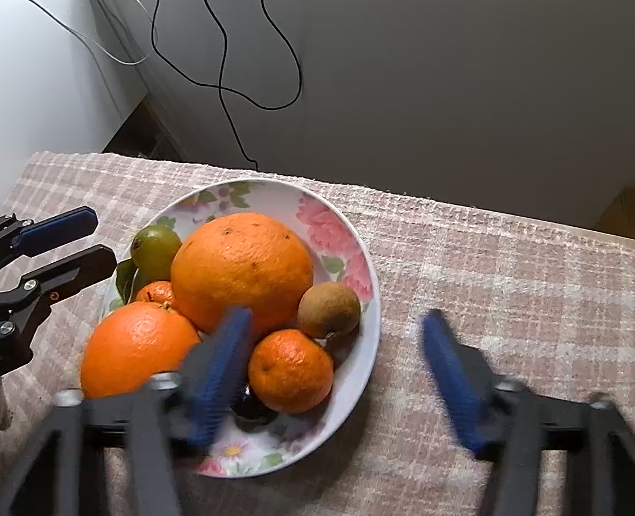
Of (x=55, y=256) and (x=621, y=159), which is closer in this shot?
(x=55, y=256)

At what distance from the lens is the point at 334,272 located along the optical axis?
0.621 feet

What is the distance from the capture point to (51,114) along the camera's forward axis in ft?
1.425

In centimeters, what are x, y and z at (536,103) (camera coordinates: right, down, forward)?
(31.0, -21.3, 38.2)

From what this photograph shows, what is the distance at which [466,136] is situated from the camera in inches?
19.28

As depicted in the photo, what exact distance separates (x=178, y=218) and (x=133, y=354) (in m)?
0.122

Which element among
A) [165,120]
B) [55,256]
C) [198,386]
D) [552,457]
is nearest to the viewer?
[198,386]

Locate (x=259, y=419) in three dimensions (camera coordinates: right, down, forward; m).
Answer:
(-0.031, 0.085, 0.166)

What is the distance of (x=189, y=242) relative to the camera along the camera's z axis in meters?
0.167

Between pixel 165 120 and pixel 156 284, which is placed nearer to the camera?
pixel 156 284

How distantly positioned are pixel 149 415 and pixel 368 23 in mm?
468

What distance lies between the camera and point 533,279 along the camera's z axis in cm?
18.2

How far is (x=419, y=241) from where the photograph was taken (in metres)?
0.211

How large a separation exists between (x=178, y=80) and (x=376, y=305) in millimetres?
614

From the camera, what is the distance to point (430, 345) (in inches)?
3.99

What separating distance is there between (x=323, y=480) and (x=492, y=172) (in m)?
0.551

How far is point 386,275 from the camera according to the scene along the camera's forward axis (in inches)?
8.10

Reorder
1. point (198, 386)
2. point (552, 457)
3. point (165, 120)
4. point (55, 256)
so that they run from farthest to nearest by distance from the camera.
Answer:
point (165, 120) → point (55, 256) → point (552, 457) → point (198, 386)

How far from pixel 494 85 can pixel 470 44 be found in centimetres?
7.3

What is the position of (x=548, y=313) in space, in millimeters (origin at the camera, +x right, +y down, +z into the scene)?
(136, 36, 170)

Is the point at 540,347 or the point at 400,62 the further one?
the point at 400,62

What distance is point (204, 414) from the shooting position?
73 millimetres

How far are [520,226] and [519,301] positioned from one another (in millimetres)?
53
